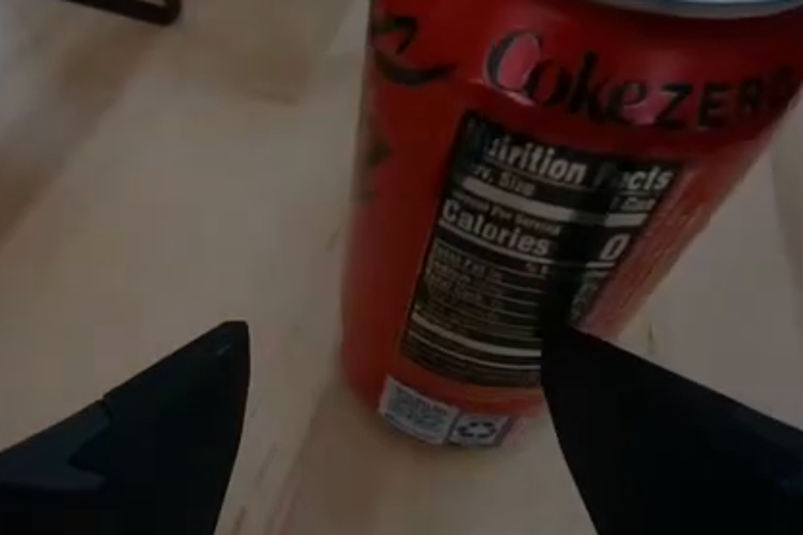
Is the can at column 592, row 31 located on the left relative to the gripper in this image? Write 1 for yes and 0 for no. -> 0
